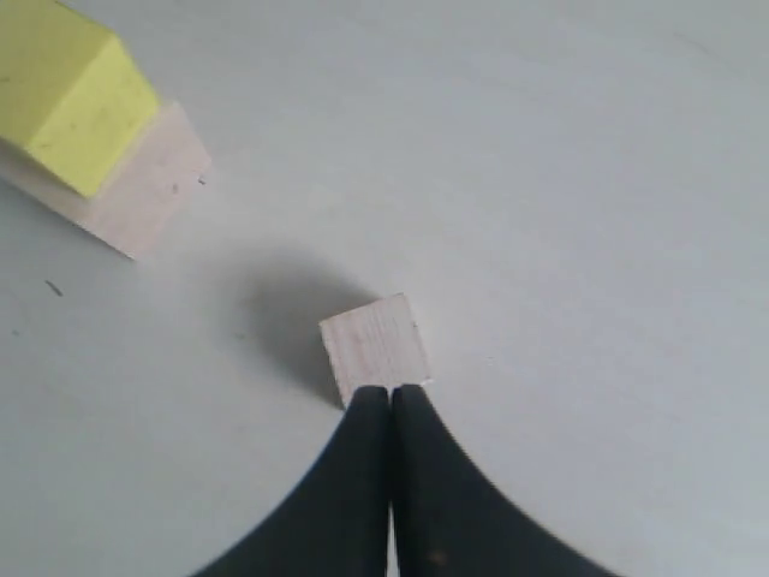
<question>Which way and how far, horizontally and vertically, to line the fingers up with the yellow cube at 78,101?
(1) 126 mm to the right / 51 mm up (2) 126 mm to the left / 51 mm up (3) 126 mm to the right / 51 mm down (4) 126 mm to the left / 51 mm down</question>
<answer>(2)</answer>
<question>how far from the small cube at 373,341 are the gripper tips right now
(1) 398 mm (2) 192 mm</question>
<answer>(2)</answer>
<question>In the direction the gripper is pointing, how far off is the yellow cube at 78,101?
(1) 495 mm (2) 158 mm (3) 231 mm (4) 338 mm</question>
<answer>(2)</answer>
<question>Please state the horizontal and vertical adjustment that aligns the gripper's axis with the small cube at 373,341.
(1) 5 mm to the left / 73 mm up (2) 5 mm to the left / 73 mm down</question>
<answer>(2)</answer>
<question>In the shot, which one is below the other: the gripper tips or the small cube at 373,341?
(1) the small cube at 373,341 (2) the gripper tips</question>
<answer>(2)</answer>
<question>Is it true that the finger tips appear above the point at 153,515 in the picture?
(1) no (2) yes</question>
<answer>(2)</answer>
